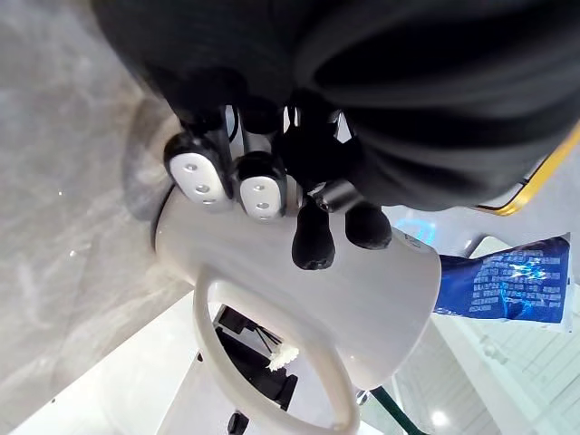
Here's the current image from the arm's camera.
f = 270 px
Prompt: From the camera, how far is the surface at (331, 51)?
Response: 4.7 cm

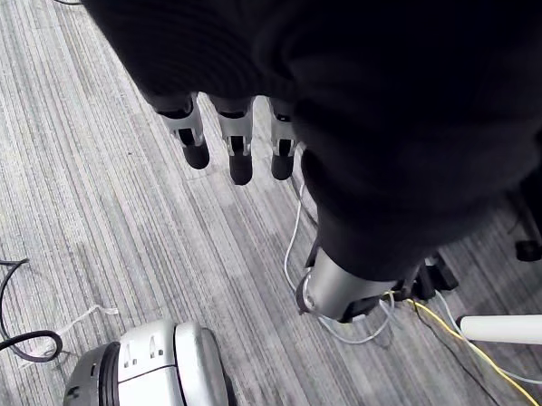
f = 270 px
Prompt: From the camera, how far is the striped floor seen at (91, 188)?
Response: 57.1 cm

